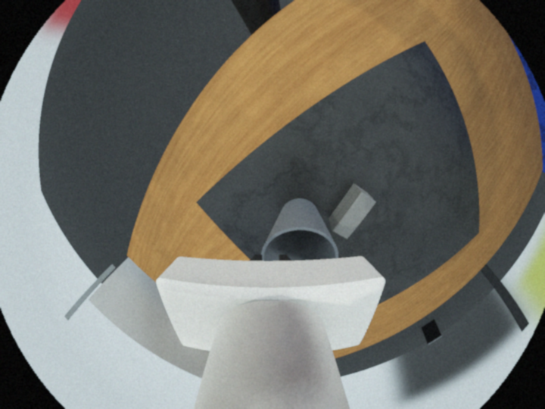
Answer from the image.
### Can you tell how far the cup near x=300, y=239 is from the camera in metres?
0.258 m

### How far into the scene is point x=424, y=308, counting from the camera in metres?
0.342 m

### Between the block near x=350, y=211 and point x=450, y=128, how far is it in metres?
0.233 m

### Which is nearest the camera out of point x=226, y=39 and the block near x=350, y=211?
The block near x=350, y=211

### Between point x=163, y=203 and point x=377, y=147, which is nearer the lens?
Point x=377, y=147

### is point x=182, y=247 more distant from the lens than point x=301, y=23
Yes

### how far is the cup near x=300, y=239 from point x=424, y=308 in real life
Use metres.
0.498 m

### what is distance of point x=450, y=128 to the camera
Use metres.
0.172 m

